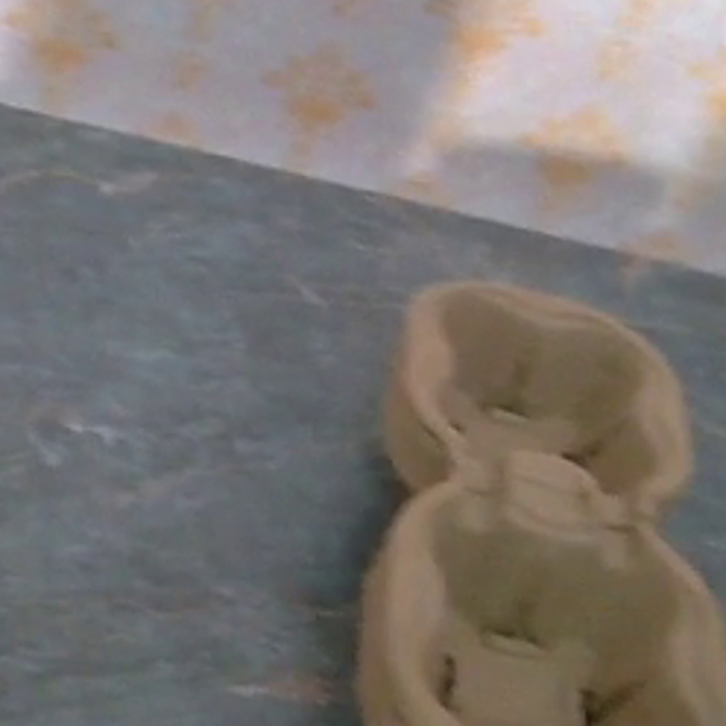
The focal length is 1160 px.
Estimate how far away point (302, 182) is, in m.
0.619
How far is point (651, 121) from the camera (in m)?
0.614
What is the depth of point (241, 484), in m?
0.447
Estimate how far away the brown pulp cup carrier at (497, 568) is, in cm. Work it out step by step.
Real span ≈ 10.6 cm
Edges: (377, 554), (712, 594)
Apparent span = √((712 - 377)² + (594 - 554)²) = 337 px
Distance = focal length · real span / apparent span = 1160 · 10.6 / 337 = 36.5 cm
